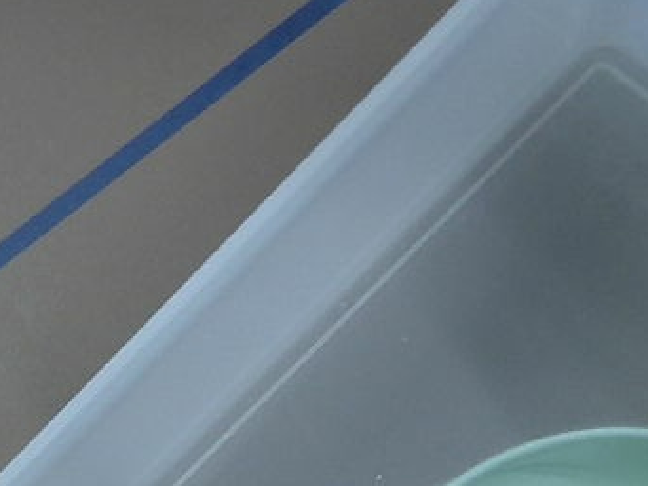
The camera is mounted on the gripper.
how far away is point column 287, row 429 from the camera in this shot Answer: Approx. 0.326m.
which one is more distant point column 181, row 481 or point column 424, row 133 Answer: Point column 181, row 481.
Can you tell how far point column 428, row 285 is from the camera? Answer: Approx. 0.326m.
